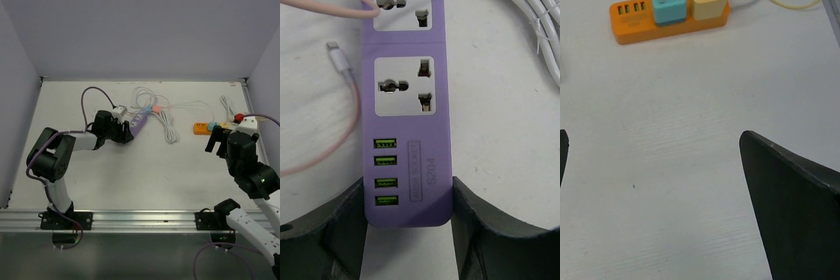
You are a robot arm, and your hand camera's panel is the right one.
Prompt: How far ahead of the fingertips is the teal plug located at (668, 5), measured along the gripper's pointing direction? Tell me briefly.
Response: Around 23.0 centimetres to go.

Prompt: fingertips to the orange strip located at (635, 21), forward component along the approach axis only? Tell me briefly.
Response: Roughly 25.2 centimetres ahead of the tips.

Prompt: If the hand keeps moving straight where it points, how far until the fingertips are level with the yellow plug located at (709, 0)? Tell me briefly.
Response: Something like 23.3 centimetres.

Prompt: For alignment with the yellow plug located at (709, 0), is a left correction of the hand required?
Response: no

